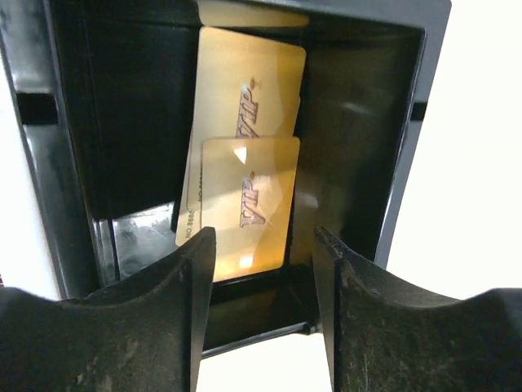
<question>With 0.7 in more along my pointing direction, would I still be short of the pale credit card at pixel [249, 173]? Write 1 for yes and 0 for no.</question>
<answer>1</answer>
